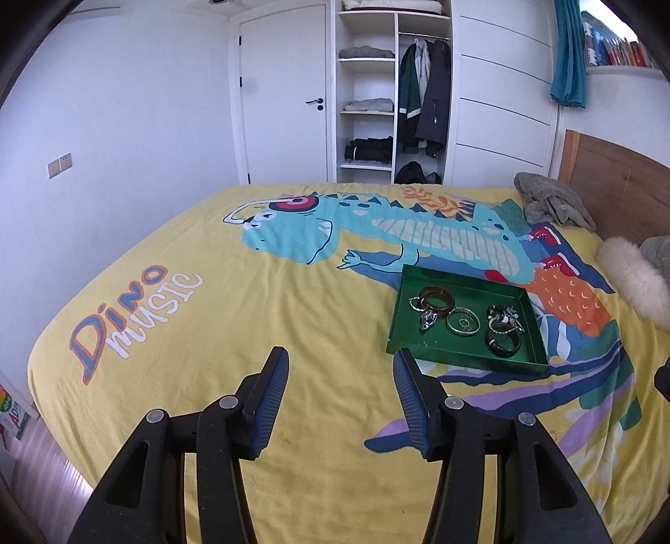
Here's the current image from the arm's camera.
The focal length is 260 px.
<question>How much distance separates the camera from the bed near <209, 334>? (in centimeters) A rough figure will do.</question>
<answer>43</answer>
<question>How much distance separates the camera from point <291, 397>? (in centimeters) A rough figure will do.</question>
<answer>34</answer>
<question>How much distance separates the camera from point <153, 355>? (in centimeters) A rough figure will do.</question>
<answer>37</answer>
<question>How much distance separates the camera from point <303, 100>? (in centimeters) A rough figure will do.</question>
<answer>175</answer>
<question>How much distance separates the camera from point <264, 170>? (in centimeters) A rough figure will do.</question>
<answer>224</answer>
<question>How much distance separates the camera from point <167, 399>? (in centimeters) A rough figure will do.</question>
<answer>31</answer>
